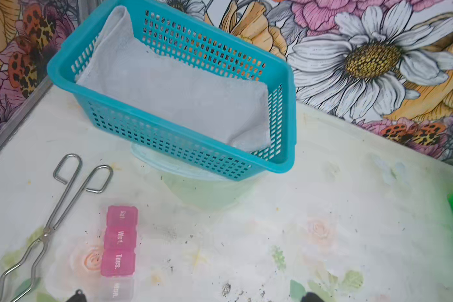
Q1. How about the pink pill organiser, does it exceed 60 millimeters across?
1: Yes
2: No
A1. 2

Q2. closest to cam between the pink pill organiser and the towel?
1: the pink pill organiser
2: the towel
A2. 1

